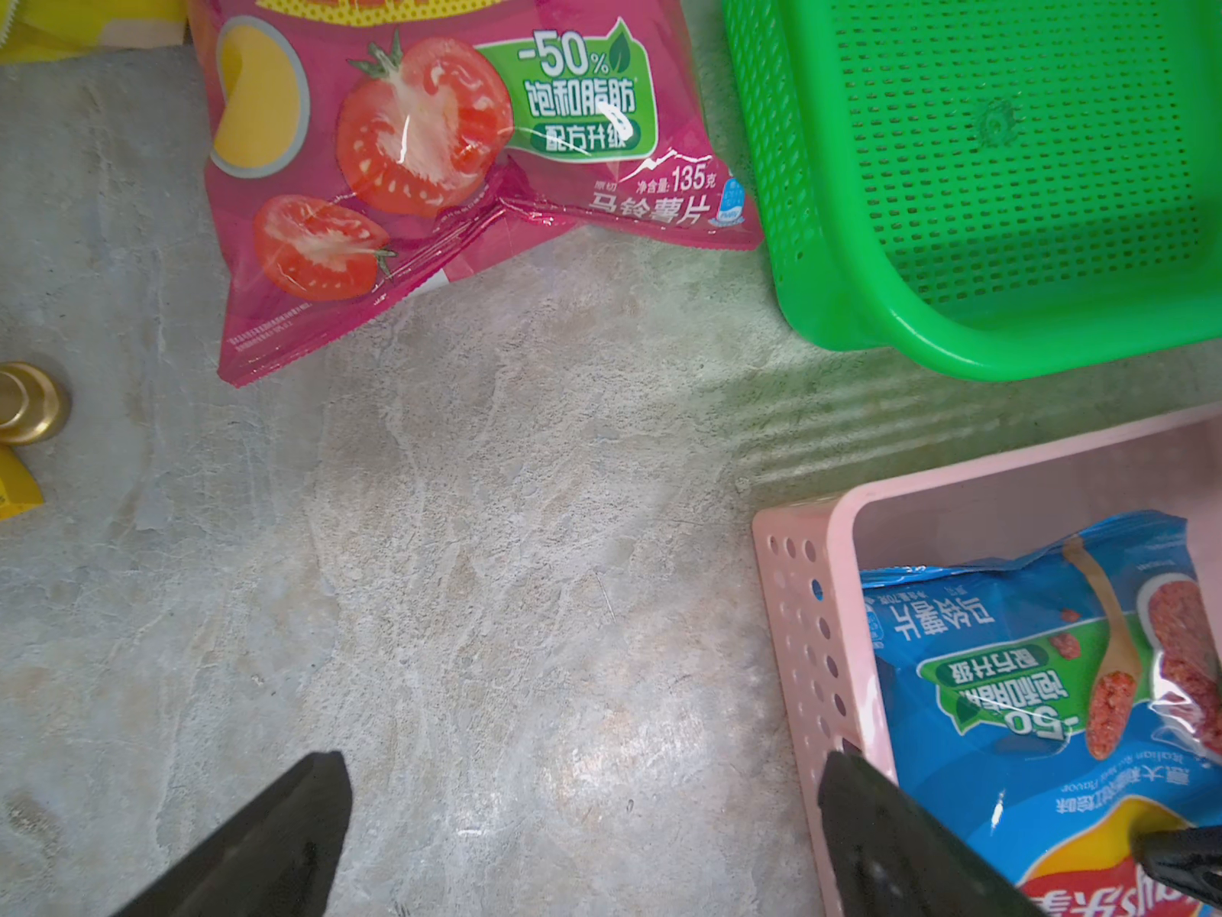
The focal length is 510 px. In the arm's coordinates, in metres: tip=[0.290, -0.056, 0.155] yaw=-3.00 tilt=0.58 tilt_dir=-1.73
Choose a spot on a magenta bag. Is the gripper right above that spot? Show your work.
Magenta bag: pixel (425, 138)
Where the gripper would land: (530, 620)
Offset right in the picture ≈ -0.038 m
Offset up in the picture ≈ 0.150 m
Picture right, in the arm's axes = (cos(yaw), sin(yaw)) = (cos(-3.00), sin(-3.00)) = (-0.990, -0.141)
Picture up, in the arm's axes = (-sin(yaw), cos(yaw)) = (0.141, -0.990)
Move = offset right × picture right + offset up × picture up = -0.038 × (-0.990, -0.141) + 0.150 × (0.141, -0.990) = (0.059, -0.143) m
New position = tip + move = (0.290, -0.056) + (0.059, -0.143) = (0.349, -0.199) m
Length of the move = √(0.059² + (-0.143)²) = 0.155 m
Lined up (within 0.02 m)? 0.155 ≥ 0.02, so no
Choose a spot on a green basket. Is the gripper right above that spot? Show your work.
Green basket: pixel (1046, 183)
Where the gripper would land: (530, 620)
Offset right in the picture ≈ 0.299 m
Offset up in the picture ≈ 0.225 m
Picture right, in the arm's axes = (cos(yaw), sin(yaw)) = (cos(-3.00), sin(-3.00)) = (-0.990, -0.141)
Picture up, in the arm's axes = (-sin(yaw), cos(yaw)) = (0.141, -0.990)
Move = offset right × picture right + offset up × picture up = 0.299 × (-0.990, -0.141) + 0.225 × (0.141, -0.990) = (-0.264, -0.265) m
New position = tip + move = (0.290, -0.056) + (-0.264, -0.265) = (0.026, -0.321) m
Length of the move = √((-0.264)² + (-0.265)²) = 0.374 m
Lined up (within 0.02 m)? 0.374 ≥ 0.02, so no
